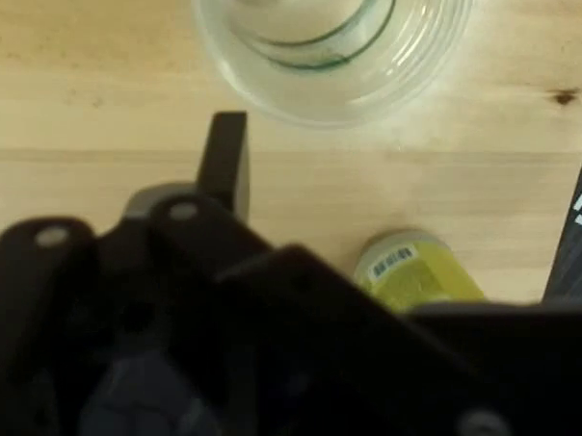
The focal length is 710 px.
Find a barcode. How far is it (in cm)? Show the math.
Position in the image: (406, 251)
Edges: (370, 275), (414, 247)
Size in the image = √((414 - 370)² + (275 - 247)²) = 52 px
Physical size ≈ 3.0 cm
Distance = focal length × physical size / size in the image = 710 × 3.0 / 52 = 41.0 cm
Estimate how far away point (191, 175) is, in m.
0.38
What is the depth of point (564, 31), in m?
0.41
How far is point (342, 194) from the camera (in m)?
0.41
